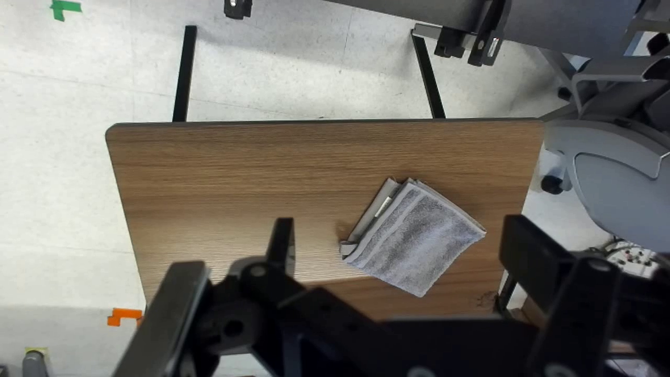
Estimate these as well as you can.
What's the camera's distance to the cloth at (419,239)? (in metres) 0.657 m
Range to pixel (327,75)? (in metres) 1.202 m
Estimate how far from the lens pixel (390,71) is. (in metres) 1.222 m
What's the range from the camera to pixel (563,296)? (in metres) 0.095 m
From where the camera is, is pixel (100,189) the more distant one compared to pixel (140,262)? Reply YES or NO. YES
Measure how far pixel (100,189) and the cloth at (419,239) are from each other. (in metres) 1.143 m
